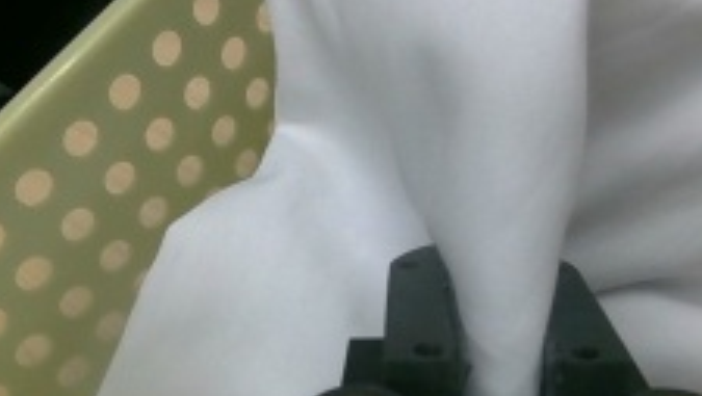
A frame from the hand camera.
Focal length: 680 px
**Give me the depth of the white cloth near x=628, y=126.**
Roughly 0.090 m.

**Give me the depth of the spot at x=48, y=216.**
Roughly 0.165 m.

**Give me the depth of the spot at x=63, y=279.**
Roughly 0.173 m.

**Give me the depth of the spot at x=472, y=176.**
Roughly 0.085 m.

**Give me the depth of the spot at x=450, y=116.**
Roughly 0.089 m.

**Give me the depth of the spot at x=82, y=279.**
Roughly 0.177 m.

